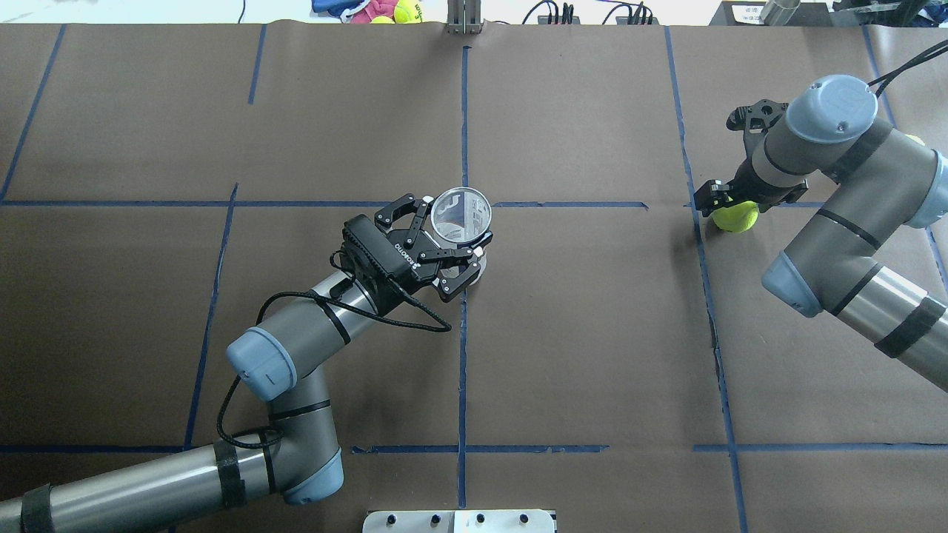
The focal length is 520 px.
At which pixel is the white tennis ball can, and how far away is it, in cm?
(460, 215), 74.5 cm
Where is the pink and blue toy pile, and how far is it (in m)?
(349, 12), 1.163 m
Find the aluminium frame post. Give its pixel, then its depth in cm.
(463, 15), 99.0 cm
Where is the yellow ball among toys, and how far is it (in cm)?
(406, 12), 111.3 cm
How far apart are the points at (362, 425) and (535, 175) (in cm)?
50.7
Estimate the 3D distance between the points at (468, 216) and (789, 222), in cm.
56.9
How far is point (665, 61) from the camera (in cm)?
101.5
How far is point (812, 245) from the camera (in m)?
0.592
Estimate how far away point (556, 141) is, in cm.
94.4
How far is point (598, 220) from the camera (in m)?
0.891
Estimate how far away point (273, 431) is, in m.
0.618
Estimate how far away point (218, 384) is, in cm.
78.7
